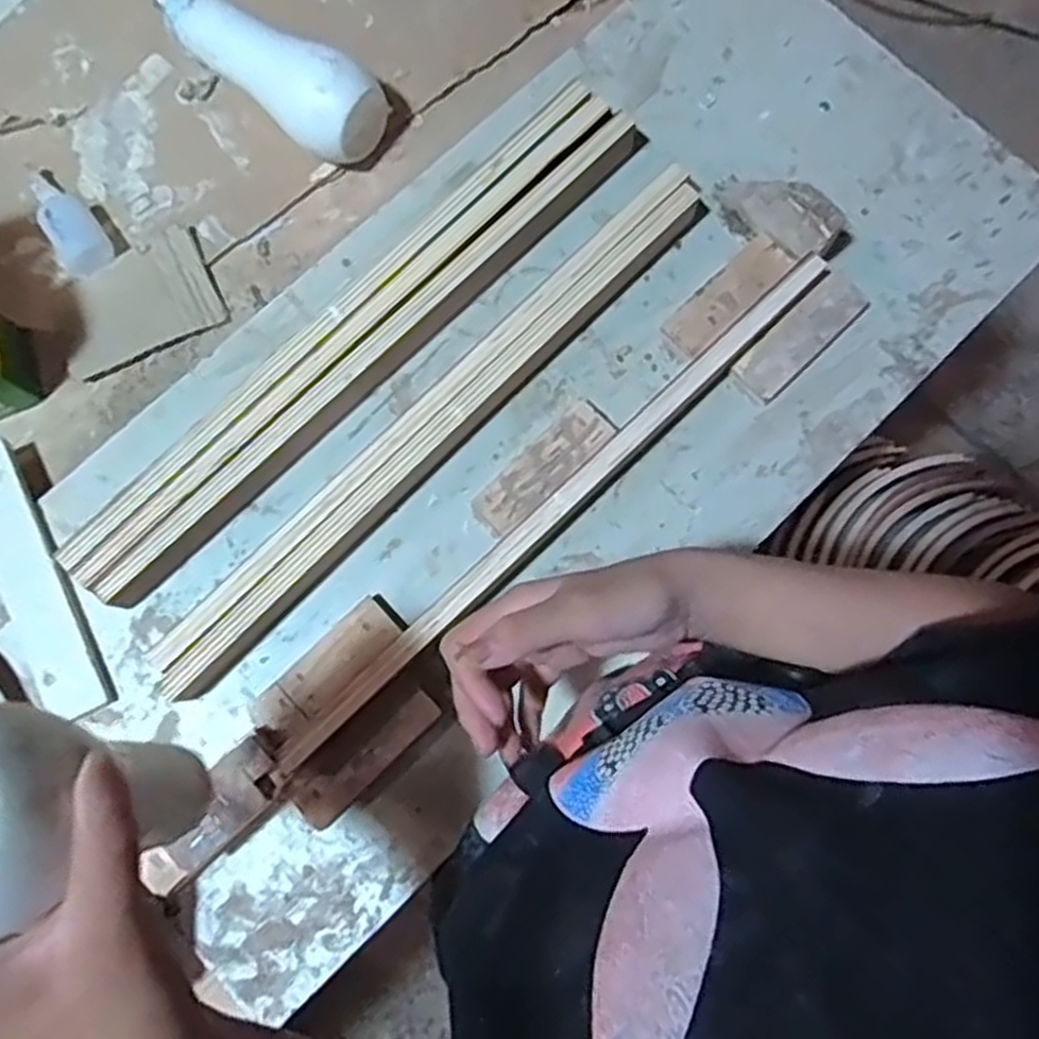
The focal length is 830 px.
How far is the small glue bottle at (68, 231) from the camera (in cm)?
58.4
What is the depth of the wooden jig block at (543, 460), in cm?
53.8
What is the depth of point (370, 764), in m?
0.499
